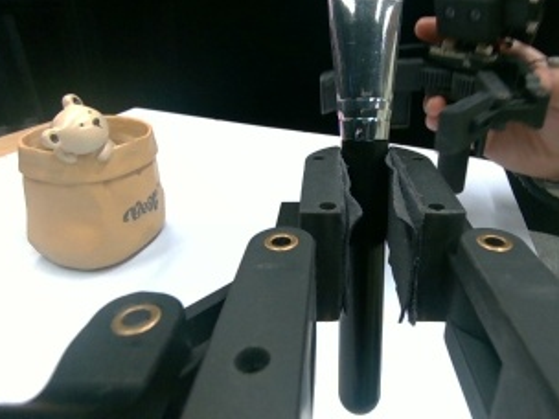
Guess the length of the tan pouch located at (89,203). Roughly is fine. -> Estimated 10 cm.
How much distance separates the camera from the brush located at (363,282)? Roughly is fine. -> That's 10 cm.
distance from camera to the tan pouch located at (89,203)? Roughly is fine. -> It's 23 cm away.
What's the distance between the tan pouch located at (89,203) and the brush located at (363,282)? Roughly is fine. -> Roughly 21 cm.
